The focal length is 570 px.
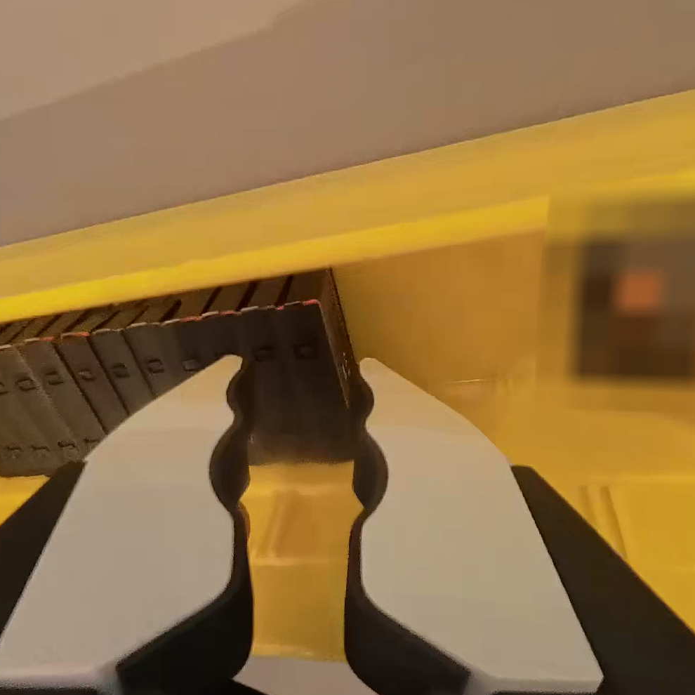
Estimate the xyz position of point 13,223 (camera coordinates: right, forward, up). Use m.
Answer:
(-0.125, 0.206, 0.045)

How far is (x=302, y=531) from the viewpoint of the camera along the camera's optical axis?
0.17 metres

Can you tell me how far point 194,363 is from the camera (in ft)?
0.56

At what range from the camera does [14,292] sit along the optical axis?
0.10m

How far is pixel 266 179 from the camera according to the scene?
18.3 centimetres

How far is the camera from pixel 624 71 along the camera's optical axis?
0.509 ft

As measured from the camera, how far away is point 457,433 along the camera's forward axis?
103 millimetres

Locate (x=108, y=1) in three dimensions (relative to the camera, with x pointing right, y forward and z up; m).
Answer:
(-0.068, 0.165, 0.096)

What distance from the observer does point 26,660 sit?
57 millimetres

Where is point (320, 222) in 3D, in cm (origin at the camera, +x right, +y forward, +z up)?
(-0.5, 9.3, 1.9)

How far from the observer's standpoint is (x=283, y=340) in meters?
0.16

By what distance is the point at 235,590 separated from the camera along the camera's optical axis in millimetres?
68
